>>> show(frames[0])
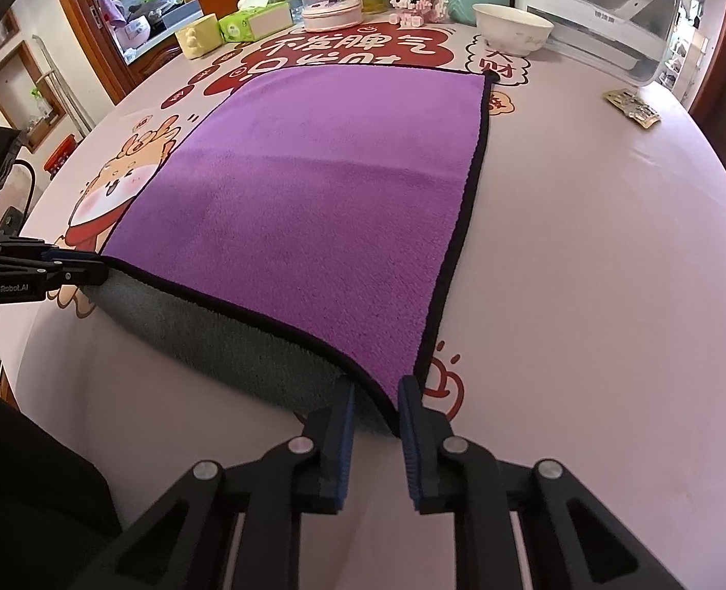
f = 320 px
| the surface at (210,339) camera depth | 16.1 centimetres |
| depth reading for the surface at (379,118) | 23.2 centimetres |
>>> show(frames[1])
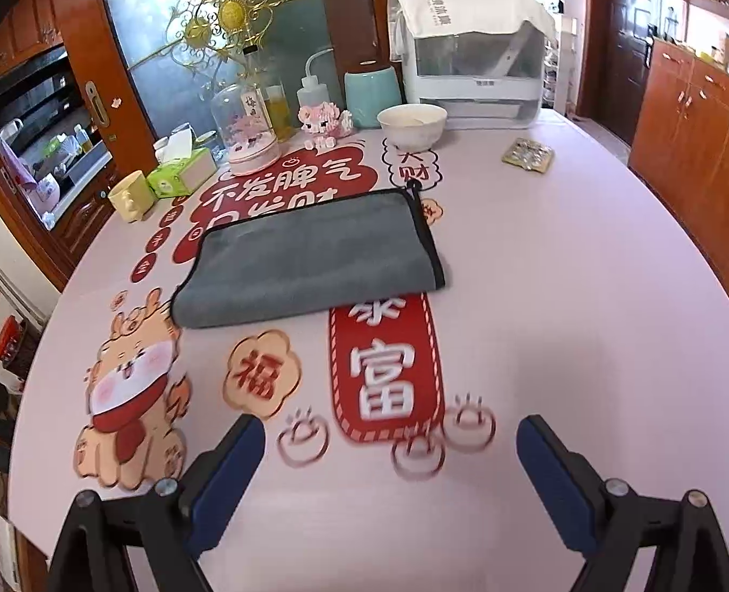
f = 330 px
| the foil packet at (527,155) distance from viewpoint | 46.1 centimetres |
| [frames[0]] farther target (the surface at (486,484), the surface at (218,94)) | The surface at (218,94) |
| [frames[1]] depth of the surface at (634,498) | 4.9 centimetres |
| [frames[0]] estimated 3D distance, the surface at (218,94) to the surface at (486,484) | 45.8 centimetres |
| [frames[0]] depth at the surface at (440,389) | 14.2 centimetres |
